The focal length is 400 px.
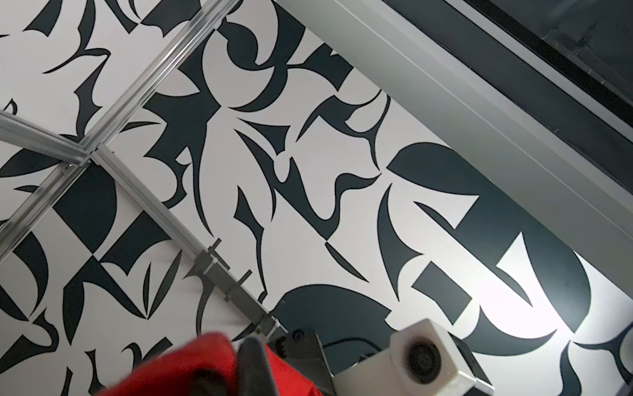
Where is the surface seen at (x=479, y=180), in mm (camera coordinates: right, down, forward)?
(306, -41, 887)

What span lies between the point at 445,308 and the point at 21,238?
83.4 cm

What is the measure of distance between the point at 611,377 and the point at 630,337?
0.248 ft

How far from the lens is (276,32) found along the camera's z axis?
0.846 metres

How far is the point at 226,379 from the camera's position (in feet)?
0.267

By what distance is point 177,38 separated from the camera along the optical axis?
0.778 metres

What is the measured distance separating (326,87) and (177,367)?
0.802 metres

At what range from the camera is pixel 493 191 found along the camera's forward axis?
2.916 ft

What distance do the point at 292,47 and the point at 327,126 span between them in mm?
179

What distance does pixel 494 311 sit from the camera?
0.873m

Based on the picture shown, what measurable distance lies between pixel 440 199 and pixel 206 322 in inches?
19.86

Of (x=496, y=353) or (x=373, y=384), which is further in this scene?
(x=496, y=353)

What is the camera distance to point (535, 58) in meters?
2.143

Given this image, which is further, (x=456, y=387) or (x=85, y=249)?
(x=85, y=249)

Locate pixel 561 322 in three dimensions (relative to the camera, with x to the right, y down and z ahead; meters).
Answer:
(0.425, 0.199, 0.890)

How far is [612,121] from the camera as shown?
218.8 centimetres

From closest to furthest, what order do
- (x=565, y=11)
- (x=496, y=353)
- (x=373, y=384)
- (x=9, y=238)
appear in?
(x=373, y=384) < (x=9, y=238) < (x=496, y=353) < (x=565, y=11)

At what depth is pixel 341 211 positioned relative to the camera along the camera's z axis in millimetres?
843

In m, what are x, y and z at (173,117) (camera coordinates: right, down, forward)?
(-0.301, -0.159, 0.802)

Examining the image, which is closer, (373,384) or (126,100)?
(373,384)

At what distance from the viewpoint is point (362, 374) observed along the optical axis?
0.277 m

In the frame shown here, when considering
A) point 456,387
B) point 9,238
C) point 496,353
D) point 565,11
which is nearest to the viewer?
point 456,387

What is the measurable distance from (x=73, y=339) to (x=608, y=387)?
3.180 feet
